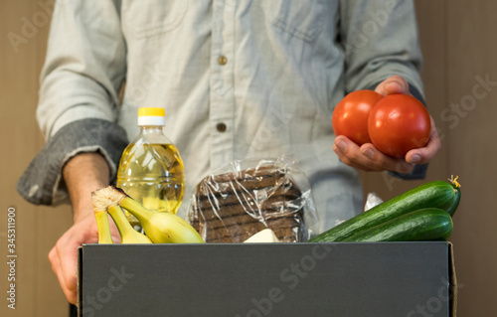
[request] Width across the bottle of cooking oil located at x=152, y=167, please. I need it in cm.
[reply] 8.1 cm
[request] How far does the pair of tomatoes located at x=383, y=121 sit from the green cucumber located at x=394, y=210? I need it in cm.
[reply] 24.5 cm
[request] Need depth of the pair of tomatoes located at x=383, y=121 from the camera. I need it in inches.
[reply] 45.1 in
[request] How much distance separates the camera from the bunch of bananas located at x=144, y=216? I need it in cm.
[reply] 88.7 cm
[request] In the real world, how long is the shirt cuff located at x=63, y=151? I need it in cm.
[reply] 16.7 cm
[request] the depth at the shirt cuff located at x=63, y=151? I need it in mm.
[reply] 1208 mm
